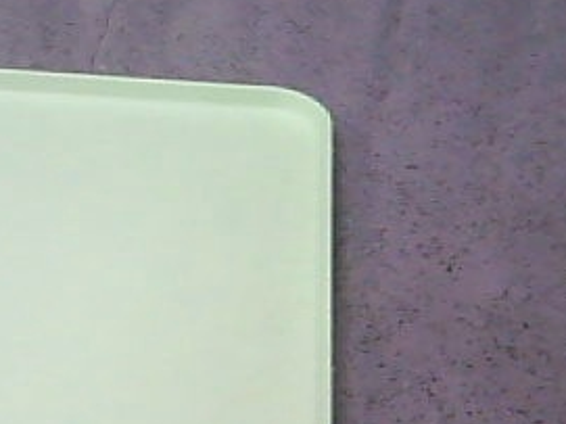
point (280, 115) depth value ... 54 cm
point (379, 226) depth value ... 47 cm
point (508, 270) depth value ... 45 cm
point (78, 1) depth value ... 64 cm
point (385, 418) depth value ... 38 cm
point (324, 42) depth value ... 61 cm
